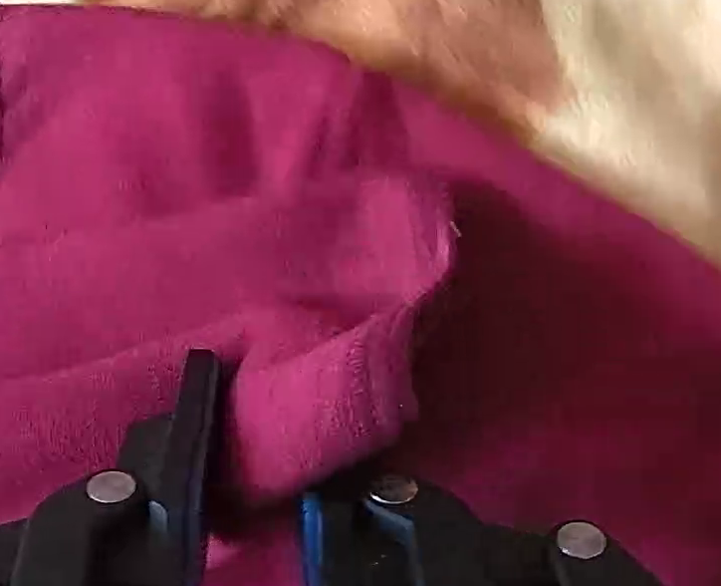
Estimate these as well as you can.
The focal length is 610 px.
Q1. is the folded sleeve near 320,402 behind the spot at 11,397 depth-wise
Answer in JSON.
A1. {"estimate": false}

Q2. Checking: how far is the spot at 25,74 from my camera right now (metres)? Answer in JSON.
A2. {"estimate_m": 0.145}

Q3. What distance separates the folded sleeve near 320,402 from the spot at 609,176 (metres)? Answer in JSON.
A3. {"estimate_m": 0.087}

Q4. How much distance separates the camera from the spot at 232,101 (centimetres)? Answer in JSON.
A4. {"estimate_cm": 13.5}

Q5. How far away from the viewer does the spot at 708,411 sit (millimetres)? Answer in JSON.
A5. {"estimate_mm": 118}

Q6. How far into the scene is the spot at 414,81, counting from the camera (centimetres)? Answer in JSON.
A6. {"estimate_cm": 13.6}

